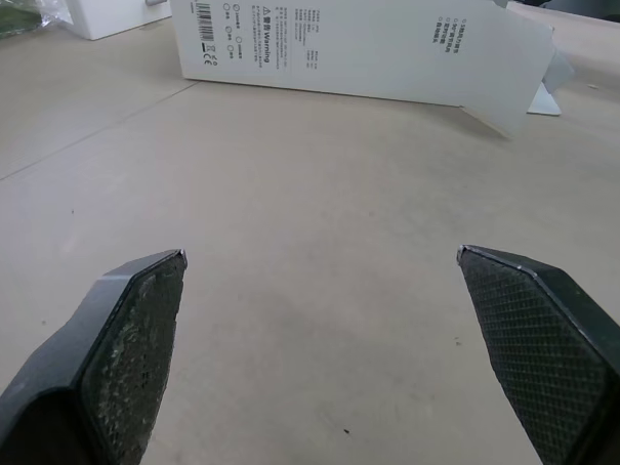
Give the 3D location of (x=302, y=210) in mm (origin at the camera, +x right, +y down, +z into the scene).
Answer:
(-4, -13, 240)

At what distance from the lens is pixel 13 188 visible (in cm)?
24.2

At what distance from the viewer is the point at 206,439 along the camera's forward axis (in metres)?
0.144

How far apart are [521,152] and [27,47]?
474mm

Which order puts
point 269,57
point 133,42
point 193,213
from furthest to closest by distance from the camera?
point 133,42 > point 269,57 > point 193,213

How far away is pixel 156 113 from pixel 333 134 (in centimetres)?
14.2

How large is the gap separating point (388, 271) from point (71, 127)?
255 mm

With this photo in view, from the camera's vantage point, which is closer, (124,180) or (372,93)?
(124,180)

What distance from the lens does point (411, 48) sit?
0.315 meters

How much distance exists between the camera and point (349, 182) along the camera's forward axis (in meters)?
0.261

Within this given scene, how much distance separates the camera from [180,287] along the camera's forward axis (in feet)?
0.312

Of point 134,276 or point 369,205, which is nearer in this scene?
point 134,276

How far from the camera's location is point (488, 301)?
0.292 feet

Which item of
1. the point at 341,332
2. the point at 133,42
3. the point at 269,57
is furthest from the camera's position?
the point at 133,42

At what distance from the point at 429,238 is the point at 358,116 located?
0.142 meters

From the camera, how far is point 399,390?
0.526ft

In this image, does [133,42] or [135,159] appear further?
[133,42]

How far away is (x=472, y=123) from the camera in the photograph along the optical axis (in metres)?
0.328

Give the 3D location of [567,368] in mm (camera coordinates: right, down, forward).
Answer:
(41, 22, 64)

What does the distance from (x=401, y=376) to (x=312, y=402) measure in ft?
0.125

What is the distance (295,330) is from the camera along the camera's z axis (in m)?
0.181

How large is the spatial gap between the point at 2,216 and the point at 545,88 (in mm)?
444

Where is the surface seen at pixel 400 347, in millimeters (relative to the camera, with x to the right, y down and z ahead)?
(39, 50, 174)
